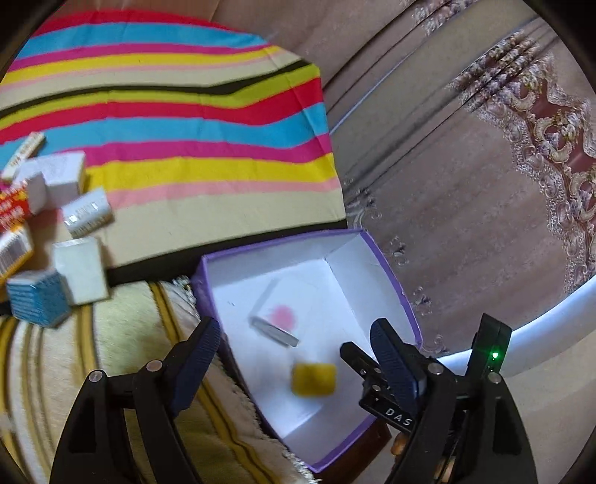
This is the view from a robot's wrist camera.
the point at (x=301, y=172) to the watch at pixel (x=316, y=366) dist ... Can't see any watch
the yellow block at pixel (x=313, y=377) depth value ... 30.5 centimeters
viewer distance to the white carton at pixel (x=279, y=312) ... 34.1 centimeters
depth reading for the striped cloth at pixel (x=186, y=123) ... 28.5 centimeters
